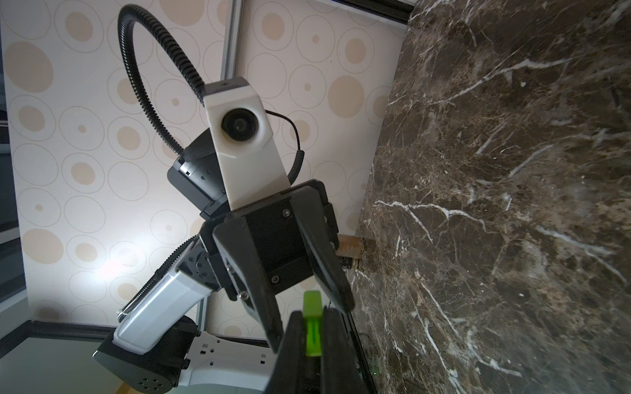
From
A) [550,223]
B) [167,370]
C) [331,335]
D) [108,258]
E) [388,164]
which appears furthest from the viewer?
[108,258]

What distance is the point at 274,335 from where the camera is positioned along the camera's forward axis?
97mm

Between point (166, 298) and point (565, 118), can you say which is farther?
point (166, 298)

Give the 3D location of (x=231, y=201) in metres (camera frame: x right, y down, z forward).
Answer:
(-0.064, 0.004, 0.168)

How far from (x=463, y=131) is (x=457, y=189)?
75mm

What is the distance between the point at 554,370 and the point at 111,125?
0.873 metres

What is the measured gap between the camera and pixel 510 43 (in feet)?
0.826

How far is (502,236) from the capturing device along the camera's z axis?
0.226 m

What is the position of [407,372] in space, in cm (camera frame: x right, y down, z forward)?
(13.9, 24.7, 33.1)

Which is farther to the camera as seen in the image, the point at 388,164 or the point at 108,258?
the point at 108,258

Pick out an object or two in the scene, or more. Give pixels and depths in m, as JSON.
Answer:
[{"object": "green usb drive", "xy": [313, 336], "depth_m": 0.087}]

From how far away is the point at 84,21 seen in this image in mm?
517

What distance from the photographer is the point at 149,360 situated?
0.321m

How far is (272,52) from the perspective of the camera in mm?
576

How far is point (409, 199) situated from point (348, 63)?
0.405 m

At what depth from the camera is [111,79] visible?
550 millimetres

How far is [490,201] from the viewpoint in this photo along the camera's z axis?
0.245 m

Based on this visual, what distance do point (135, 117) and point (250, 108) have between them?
2.088 feet
